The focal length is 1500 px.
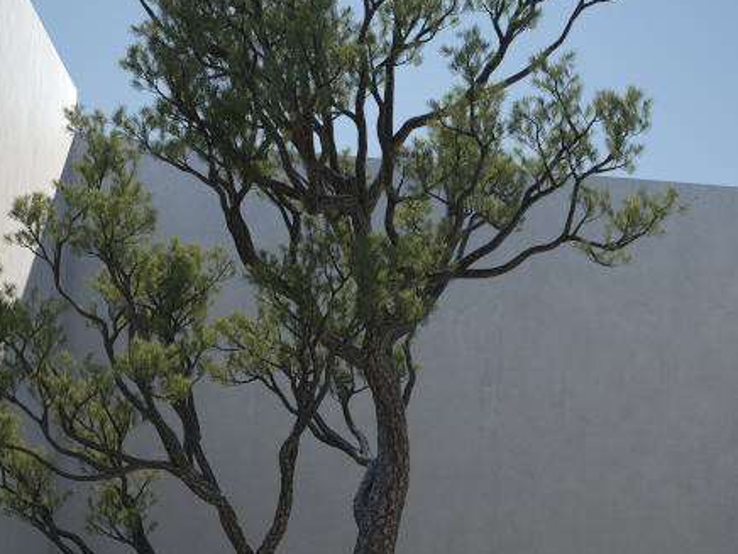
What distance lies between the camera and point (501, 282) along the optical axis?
8934 millimetres

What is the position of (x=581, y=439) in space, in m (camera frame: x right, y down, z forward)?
(1.27, 0.96, 8.83)

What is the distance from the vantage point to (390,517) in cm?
573

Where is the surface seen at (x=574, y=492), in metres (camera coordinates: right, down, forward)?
(1.22, 1.27, 8.78)

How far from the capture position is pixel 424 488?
8.73 metres

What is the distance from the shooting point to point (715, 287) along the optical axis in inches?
354

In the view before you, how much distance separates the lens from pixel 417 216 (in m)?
6.39

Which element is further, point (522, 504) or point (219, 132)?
point (522, 504)

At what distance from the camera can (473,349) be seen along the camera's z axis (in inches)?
349

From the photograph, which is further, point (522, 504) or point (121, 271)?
point (522, 504)

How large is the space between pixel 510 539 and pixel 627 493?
0.76 m

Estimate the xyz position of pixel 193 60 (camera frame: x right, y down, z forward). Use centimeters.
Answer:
(-55, -67, 490)

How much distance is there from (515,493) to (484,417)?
0.49 m

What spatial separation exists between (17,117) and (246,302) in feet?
6.88

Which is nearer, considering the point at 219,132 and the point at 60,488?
the point at 219,132

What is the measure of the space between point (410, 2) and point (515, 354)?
12.6 ft

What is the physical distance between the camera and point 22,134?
23.9 feet

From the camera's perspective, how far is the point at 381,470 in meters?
5.84

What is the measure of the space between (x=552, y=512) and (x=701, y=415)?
3.54 ft

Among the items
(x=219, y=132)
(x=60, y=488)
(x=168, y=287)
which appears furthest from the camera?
(x=60, y=488)

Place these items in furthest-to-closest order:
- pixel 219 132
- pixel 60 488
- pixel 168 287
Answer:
pixel 60 488, pixel 168 287, pixel 219 132

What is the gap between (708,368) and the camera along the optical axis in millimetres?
8933

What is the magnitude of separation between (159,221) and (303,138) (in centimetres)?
346
